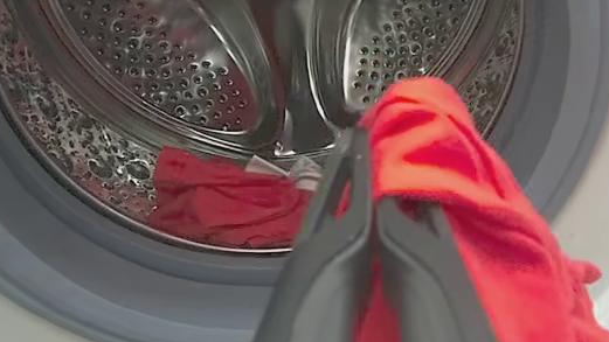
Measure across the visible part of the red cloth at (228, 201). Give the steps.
Physical size ≈ 5.2 cm
Opposite edges: (218, 244), (237, 163)
Size in pixels = √((237 - 218)² + (244 - 163)²) = 83 px
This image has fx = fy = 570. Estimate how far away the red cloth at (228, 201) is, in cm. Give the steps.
Depth = focal length × physical size / size in pixels = 570 × 5.2 / 83 = 35.7 cm
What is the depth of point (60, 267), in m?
0.27
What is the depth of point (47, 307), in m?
0.27
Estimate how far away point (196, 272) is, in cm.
33.0
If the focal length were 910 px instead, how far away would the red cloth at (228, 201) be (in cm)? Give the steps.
Depth = focal length × physical size / size in pixels = 910 × 5.2 / 83 = 57.0 cm
